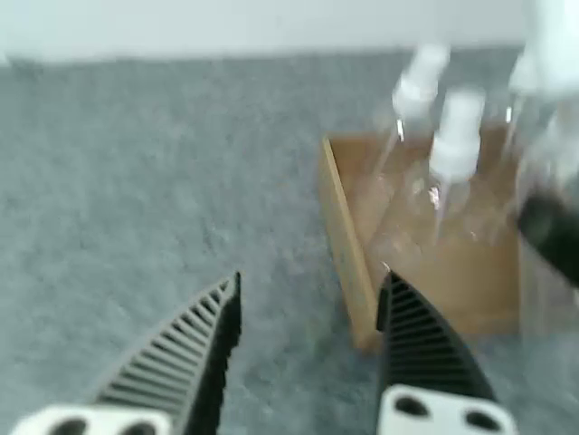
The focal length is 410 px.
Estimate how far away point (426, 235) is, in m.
0.29
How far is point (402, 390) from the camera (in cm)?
7.6
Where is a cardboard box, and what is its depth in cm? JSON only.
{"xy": [471, 285], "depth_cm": 27.7}
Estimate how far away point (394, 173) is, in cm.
31.8
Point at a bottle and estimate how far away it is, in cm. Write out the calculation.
Position in the image: (427, 213)
Edges: (404, 175), (468, 207)
Apparent size = sqrt((468 - 404)**2 + (207 - 175)**2) = 72 px
True size ~ 5.2 cm
Distance from the camera = focal length * true size / apparent size = 410 * 5.2 / 72 = 29.6 cm
